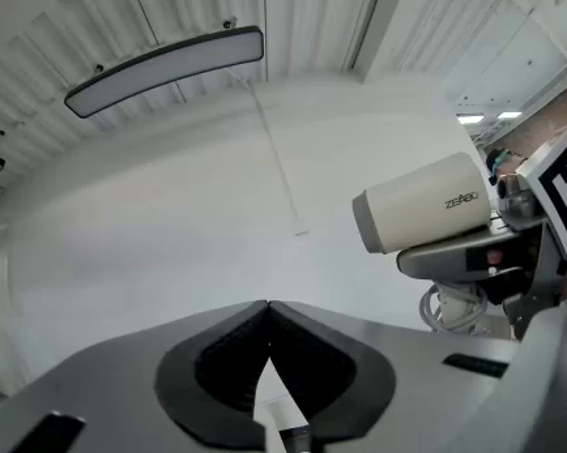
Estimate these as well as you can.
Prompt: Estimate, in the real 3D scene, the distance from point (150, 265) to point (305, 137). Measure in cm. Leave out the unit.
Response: 111.8

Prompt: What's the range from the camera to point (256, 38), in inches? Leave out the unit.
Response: 23.9

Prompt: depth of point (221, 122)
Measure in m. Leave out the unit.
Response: 1.055

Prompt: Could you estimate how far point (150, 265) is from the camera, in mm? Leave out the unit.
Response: 929

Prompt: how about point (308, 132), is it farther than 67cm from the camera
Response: Yep.

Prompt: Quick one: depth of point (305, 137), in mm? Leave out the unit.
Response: 1056

